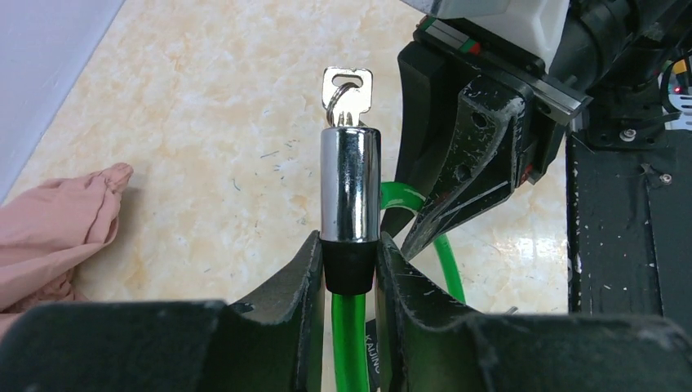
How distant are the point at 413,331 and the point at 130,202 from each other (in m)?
0.48

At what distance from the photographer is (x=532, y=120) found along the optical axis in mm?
147

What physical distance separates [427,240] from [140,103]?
0.49 m

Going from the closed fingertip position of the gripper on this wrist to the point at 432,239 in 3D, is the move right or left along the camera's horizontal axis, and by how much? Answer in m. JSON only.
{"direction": "right", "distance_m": 0.049}

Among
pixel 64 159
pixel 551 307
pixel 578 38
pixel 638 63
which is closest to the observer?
pixel 578 38

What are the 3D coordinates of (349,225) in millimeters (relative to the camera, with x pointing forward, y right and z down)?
(118, -1, 10)

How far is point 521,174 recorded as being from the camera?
18.9 centimetres

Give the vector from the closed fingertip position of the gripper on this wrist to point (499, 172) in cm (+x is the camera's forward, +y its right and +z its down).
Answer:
(3.1, 7.6, -3.1)

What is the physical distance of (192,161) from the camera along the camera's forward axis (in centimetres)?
45.2

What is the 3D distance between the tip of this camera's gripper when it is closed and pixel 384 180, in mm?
248

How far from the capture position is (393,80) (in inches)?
17.49

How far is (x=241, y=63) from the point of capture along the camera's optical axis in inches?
19.95

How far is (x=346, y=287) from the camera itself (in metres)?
0.12

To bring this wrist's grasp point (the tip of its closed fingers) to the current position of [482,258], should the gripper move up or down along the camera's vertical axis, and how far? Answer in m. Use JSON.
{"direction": "down", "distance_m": 0.041}

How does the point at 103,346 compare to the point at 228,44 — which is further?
the point at 228,44

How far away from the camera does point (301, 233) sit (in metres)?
0.39

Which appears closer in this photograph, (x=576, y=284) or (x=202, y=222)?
(x=576, y=284)

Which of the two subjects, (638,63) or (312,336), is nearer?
(312,336)

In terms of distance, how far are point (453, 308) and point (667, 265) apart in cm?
34.5

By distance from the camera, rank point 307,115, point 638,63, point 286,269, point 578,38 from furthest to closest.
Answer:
point 307,115, point 638,63, point 578,38, point 286,269

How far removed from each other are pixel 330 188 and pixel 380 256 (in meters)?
0.03

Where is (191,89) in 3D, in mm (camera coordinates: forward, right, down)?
(504, -231, -153)

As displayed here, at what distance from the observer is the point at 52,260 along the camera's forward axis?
334mm

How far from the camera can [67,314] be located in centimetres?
3.4

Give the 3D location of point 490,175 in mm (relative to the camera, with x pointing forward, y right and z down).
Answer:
(180, 71, -11)

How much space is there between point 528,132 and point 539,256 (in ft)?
0.73

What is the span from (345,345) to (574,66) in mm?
151
